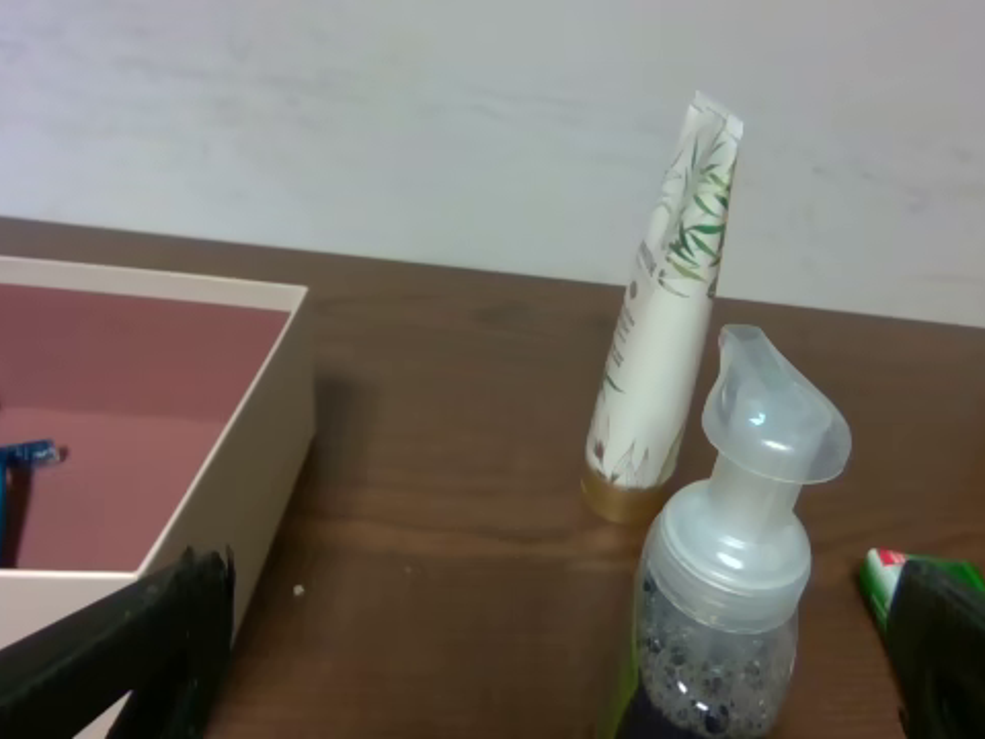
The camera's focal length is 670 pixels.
what's the forward distance to the bottle seen at (x=725, y=553) from the fingertips along the approach axis
(a) 6.0 cm (b) 2.8 cm (c) 1.9 cm (d) 4.1 cm
=> a
How far left/right must the TCP travel to sit in line with the bottle seen at (x=725, y=553)?
(a) 4.1 cm left (b) 4.1 cm right
=> b
How far does the arm still need to advance before the fingertips are even with the white leaf-printed tube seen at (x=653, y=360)?
(a) 80.9 cm (b) 40.7 cm (c) 20.5 cm
=> c
L/R offset to the white leaf-printed tube from the tips?
(a) 4.2 cm right (b) 4.2 cm left
=> a
